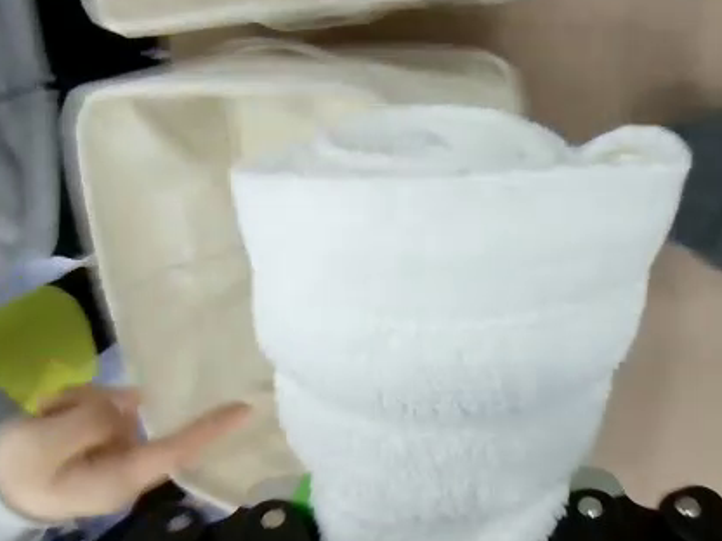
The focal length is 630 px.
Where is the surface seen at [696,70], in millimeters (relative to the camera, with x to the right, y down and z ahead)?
(173, -105, 283)

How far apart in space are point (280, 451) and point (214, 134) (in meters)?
0.236

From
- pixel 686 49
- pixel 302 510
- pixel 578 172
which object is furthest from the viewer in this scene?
pixel 686 49

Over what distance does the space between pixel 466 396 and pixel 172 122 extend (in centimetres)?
34.4

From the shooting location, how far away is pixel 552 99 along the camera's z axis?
1.081 feet

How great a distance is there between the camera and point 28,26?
0.464 m

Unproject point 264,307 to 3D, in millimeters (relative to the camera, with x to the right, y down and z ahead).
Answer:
(-15, 6, 100)

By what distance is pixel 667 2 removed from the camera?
0.277 metres

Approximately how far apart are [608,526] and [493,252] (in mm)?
59

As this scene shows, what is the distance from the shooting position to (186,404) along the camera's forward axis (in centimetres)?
44.3

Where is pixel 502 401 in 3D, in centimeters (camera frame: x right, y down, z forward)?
(2.1, 2.0, 9.2)

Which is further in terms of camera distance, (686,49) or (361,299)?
(686,49)

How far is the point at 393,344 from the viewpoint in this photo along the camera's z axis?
90 millimetres

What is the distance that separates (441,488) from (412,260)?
4.0cm

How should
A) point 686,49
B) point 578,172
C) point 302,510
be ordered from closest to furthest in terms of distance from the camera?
point 578,172 → point 302,510 → point 686,49

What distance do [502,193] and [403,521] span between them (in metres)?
0.059

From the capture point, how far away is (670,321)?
34.2 cm

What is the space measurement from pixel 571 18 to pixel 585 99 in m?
0.046

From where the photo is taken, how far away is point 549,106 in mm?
332

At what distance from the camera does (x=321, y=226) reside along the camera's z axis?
0.087 metres

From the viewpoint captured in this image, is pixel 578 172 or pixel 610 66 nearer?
pixel 578 172

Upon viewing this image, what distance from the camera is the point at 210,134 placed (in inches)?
16.22

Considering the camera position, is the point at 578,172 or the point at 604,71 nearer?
the point at 578,172
